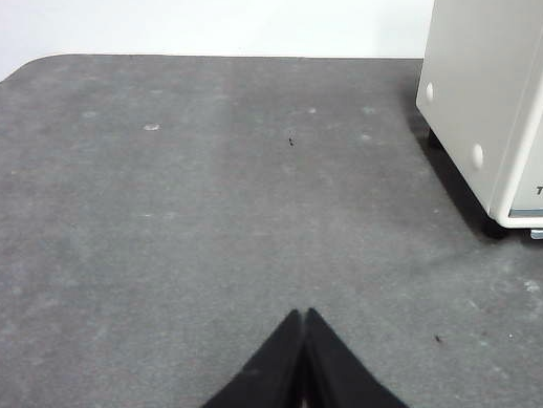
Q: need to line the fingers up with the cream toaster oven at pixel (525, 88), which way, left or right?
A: Aligning the TCP with the cream toaster oven at pixel (525, 88) requires a shift to the right.
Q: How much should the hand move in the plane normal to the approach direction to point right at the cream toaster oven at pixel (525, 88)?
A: In gripper coordinates, pointing the fingers straight at the cream toaster oven at pixel (525, 88) calls for a shift of 12.6 centimetres right and 3.8 centimetres up.
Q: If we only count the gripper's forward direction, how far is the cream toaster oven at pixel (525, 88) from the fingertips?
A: The cream toaster oven at pixel (525, 88) lies ahead of the gripper tips, along the gripper axis, by 17.8 centimetres.
